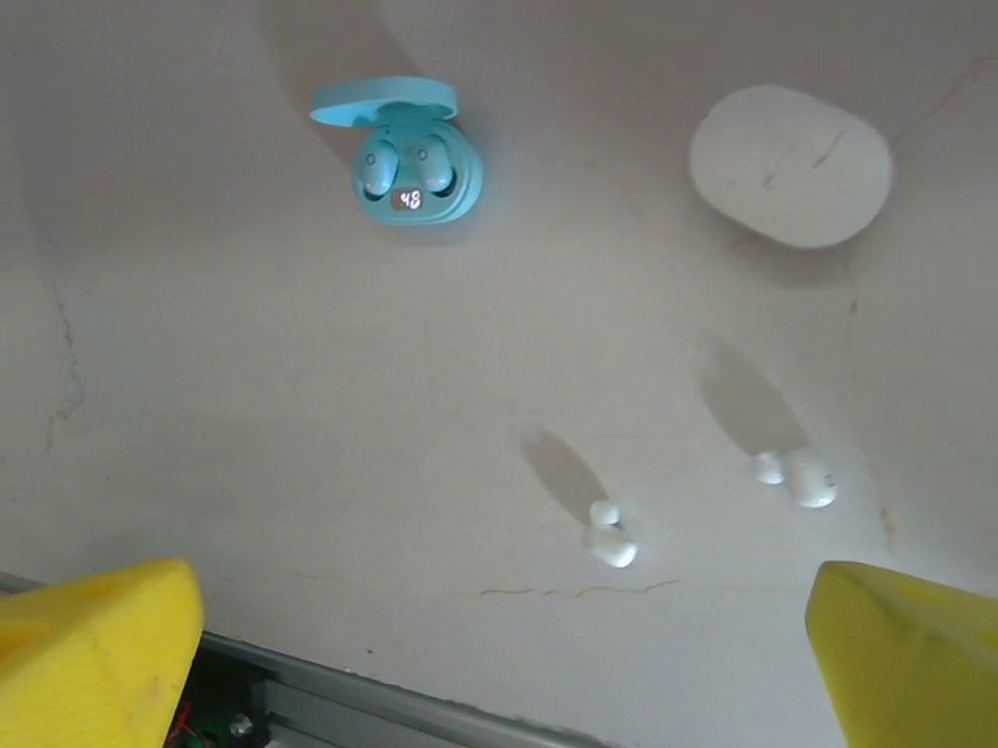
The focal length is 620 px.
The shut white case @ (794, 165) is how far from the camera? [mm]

181 millimeters

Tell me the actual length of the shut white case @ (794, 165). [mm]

58 millimeters

